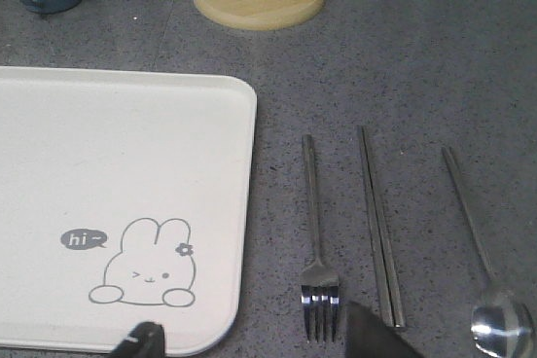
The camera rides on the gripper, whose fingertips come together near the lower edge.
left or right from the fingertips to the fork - right
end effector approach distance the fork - 18 cm
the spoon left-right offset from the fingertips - right: 15 cm
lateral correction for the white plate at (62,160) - left
